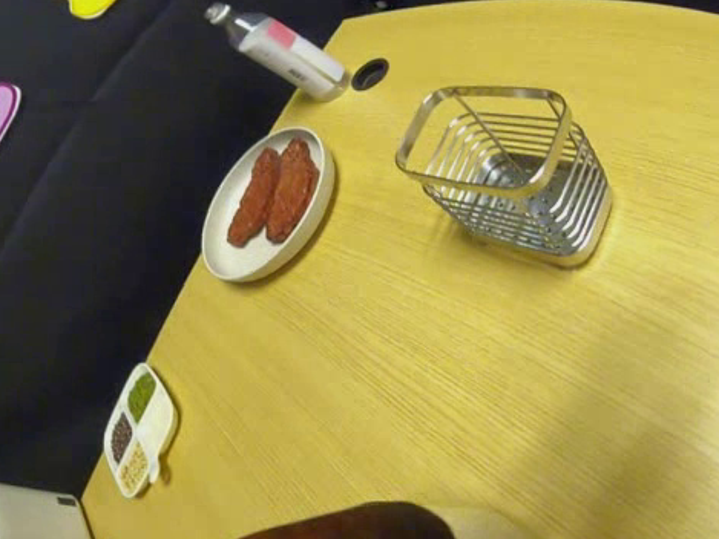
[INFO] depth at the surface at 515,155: 34.5 centimetres
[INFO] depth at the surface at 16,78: 54.5 centimetres
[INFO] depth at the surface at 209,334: 55.8 centimetres
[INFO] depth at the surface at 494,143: 34.8 centimetres
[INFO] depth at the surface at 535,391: 28.0 centimetres
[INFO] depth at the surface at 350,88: 59.4 centimetres
